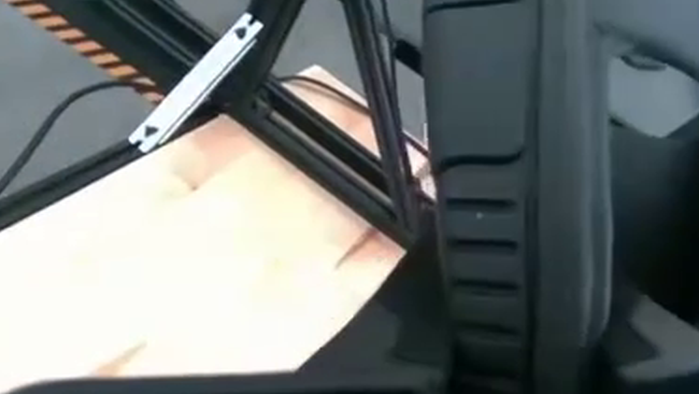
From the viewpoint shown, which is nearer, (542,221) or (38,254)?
(542,221)

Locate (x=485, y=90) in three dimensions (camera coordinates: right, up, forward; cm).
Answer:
(1.7, 1.4, 7.5)

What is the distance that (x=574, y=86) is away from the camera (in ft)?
0.230

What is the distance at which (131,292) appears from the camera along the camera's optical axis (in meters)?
0.452

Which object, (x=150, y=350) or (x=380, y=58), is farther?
(x=380, y=58)

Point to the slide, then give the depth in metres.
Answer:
(580, 90), 0.070 metres

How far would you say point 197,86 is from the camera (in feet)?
1.839

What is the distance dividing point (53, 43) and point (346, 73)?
0.322m

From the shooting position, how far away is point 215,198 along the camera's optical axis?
1.791 ft

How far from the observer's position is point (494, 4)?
0.245ft

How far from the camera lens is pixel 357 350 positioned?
0.065 m

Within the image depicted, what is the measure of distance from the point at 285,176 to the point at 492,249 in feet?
1.770

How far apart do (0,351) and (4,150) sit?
0.169 metres

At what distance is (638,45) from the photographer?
2.98 inches

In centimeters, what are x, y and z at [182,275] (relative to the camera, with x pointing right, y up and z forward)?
(-12.1, -5.7, 47.9)

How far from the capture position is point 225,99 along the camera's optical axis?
62.2 cm

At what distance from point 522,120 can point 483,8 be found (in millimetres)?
16
